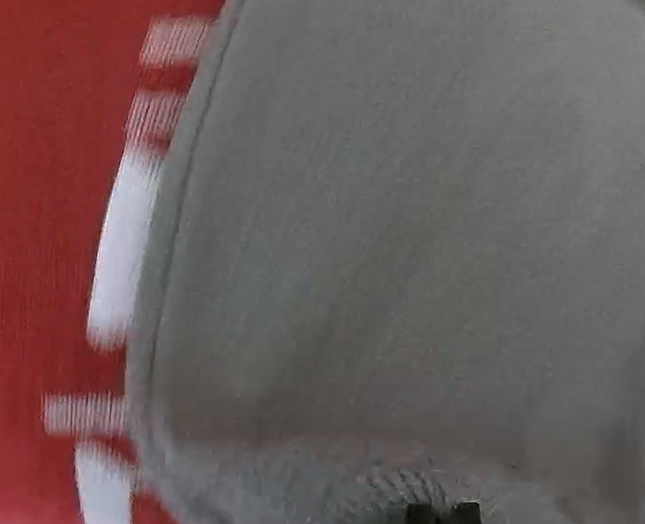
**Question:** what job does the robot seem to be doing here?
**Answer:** handling or folding cloth, it seems

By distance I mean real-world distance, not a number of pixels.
**Question:** How far from the spot at pixel column 349, row 197 is the spot at pixel column 485, row 236? No need to be exact. Say it as you would aloud.
**Answer:** two inches

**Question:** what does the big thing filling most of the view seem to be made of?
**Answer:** soft fabric, maybe fleece

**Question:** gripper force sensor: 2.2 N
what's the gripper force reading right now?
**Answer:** 2.2 N

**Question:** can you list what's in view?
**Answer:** there's a grey piece of fabric, a red surface with white markings, and the dark tips of what looks like a gripper.

